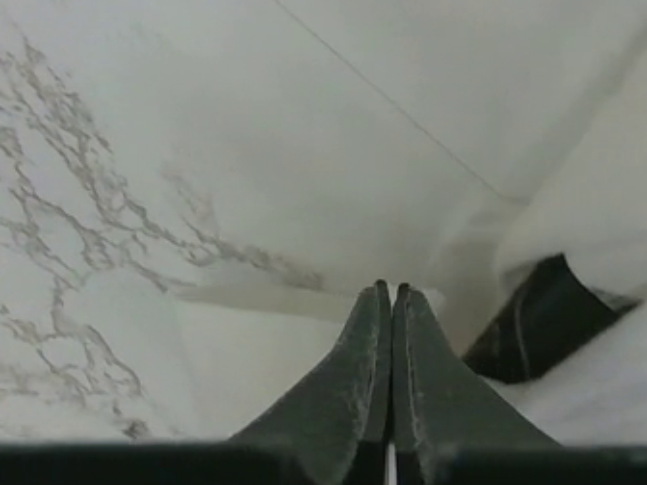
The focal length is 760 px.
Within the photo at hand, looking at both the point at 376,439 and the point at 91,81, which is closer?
the point at 376,439

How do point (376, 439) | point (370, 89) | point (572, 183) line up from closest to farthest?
point (376, 439) < point (572, 183) < point (370, 89)

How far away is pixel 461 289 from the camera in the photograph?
0.201 m

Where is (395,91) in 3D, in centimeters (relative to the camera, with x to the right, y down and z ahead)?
(1.6, -3.4, 16.5)

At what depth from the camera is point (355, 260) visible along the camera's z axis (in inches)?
7.91

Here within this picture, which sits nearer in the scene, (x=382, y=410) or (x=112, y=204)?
(x=382, y=410)

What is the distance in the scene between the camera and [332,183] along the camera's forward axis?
0.608ft

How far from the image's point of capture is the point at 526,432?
8.3 cm

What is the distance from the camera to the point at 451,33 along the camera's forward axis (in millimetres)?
154

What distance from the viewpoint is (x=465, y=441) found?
3.14 inches

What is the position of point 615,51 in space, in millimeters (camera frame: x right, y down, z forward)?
(61, -40, 149)

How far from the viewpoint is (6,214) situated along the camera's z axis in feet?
0.696

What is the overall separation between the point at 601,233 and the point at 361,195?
0.064m

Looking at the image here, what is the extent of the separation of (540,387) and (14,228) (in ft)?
0.481

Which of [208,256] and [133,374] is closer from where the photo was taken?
[208,256]

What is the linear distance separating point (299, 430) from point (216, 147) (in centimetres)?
11.1

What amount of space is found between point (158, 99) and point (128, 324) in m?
0.083

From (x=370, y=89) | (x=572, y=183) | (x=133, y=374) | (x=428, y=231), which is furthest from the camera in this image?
(x=133, y=374)

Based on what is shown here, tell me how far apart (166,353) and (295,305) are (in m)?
0.050

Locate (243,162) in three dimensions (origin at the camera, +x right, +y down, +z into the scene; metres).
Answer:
(-0.019, -0.020, 0.186)

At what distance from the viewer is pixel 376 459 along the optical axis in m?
0.078

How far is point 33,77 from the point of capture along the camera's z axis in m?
0.181

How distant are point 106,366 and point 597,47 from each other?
179 mm
